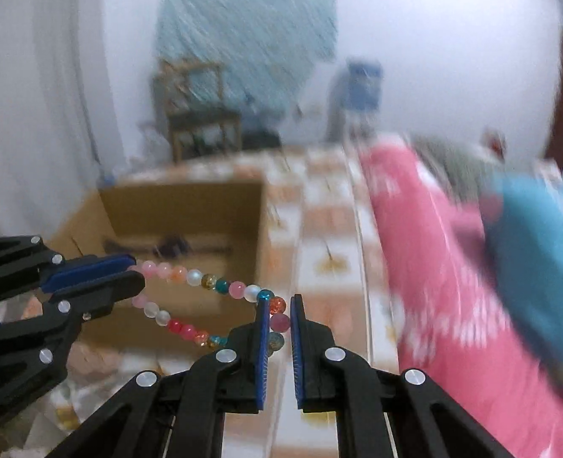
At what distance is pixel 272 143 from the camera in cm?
157.6

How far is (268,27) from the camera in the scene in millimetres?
1410

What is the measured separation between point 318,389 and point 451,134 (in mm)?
2291

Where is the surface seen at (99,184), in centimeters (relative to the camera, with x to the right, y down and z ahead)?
(-130.2, -33.8, 152.3)

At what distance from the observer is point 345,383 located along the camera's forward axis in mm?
64

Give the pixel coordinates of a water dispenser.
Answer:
(358,93)

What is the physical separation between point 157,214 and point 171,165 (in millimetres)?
1312

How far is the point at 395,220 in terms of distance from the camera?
44.0cm

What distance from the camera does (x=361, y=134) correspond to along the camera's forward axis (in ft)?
5.38

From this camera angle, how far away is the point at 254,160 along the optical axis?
2.208ft

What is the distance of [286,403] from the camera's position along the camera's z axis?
22.2 centimetres

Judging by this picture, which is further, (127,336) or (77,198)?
(77,198)

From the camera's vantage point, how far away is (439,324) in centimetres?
26.5

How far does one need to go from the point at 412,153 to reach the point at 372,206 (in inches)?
9.75

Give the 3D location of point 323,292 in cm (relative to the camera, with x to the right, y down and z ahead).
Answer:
(5.4, 8.1, 32.7)

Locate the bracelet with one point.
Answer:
[212, 281]

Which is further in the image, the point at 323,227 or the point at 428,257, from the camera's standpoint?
the point at 323,227

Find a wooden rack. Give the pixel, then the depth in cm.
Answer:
[196, 118], 128.2 cm

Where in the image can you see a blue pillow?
(555, 267)

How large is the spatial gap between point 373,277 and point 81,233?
17.34 inches

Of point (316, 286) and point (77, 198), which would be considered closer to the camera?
point (316, 286)

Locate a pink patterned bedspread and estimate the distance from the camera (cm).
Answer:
(449, 284), 30.4 cm
